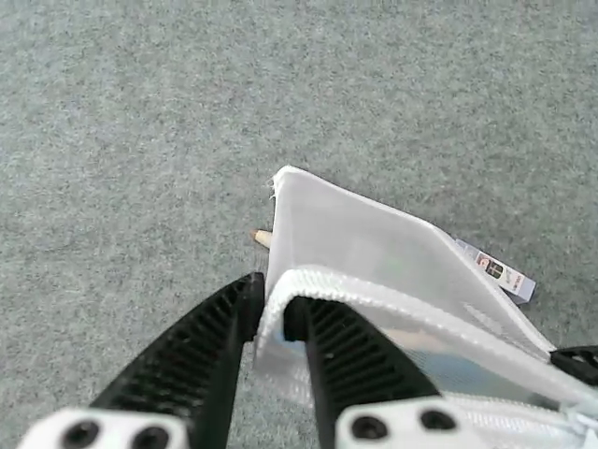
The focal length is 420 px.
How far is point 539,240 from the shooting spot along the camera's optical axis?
31.1 centimetres

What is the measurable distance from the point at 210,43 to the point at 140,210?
0.488 feet

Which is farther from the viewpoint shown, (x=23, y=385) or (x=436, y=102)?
(x=436, y=102)

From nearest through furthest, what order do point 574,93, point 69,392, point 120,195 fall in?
point 69,392
point 120,195
point 574,93

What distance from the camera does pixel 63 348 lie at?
0.278 metres

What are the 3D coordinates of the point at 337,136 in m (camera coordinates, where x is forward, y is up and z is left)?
(0.328, 0.065, -0.038)

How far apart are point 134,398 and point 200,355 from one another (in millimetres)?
18

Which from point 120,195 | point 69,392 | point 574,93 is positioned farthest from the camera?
point 574,93

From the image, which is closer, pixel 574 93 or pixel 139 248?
pixel 139 248

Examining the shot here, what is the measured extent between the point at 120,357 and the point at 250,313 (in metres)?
0.190

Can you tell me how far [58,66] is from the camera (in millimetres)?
334

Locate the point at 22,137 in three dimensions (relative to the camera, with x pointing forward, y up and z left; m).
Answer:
(0.317, 0.062, 0.197)

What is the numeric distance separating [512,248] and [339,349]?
25.8cm

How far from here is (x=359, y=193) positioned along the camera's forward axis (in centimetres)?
31.7

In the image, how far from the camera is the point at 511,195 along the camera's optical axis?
0.320 meters

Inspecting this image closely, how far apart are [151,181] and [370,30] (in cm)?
21.7

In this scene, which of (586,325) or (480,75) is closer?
(586,325)

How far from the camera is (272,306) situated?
13.2 cm

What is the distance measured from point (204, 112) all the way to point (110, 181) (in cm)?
8.7

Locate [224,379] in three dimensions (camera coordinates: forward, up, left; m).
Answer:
(0.097, -0.036, 0.015)

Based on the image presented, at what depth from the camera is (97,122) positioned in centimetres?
32.3

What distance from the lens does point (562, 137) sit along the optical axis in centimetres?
33.5

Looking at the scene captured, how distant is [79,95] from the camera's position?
0.328 meters
